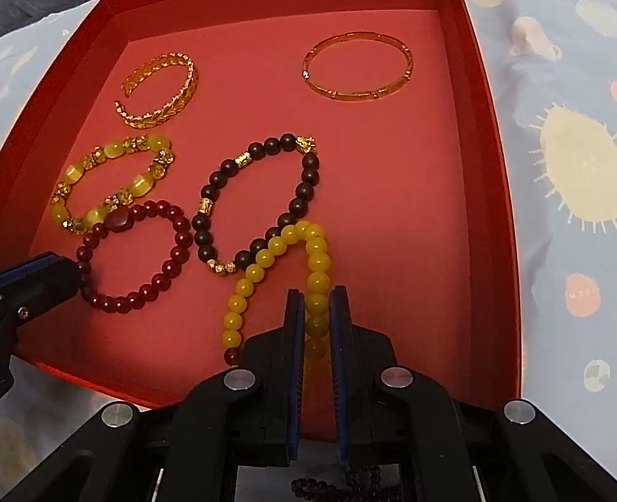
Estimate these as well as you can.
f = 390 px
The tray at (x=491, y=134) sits 11.9 cm from the camera.
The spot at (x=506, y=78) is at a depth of 17.1 cm.
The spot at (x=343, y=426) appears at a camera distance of 7.5 cm.
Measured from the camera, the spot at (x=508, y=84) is 16.8 cm away.
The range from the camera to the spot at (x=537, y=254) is 14.0 cm.
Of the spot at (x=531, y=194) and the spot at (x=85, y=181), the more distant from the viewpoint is the spot at (x=85, y=181).
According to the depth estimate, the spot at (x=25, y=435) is 15.2 cm from the camera.
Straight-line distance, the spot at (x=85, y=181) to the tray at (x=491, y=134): 21.3 cm.
